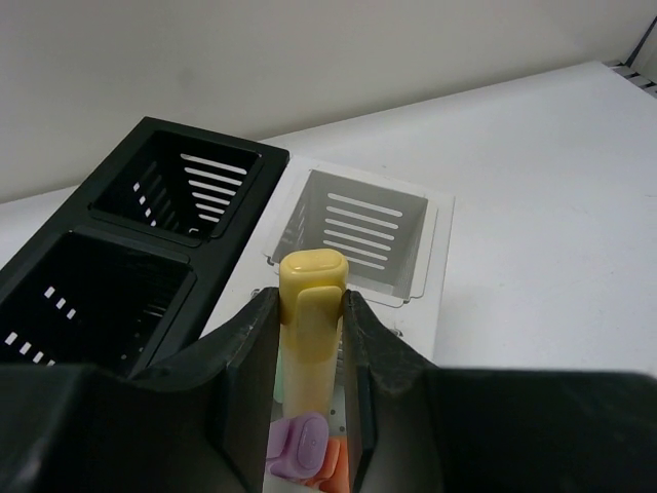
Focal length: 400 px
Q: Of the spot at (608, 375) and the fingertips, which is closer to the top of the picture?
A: The fingertips are closer to the top edge than the spot at (608, 375).
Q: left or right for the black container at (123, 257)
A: For alignment with the black container at (123, 257), the direction of travel is left.
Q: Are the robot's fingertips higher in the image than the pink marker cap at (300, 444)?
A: Yes.
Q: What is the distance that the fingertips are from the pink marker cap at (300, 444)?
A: The straight-line distance between the gripper tips and the pink marker cap at (300, 444) is 58mm.
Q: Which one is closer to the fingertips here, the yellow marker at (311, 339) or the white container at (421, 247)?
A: The hand is nearer to either the yellow marker at (311, 339) or the white container at (421, 247), and that one is the yellow marker.
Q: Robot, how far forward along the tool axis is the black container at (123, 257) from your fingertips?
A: To be level with the black container at (123, 257), the gripper must still advance 53mm.
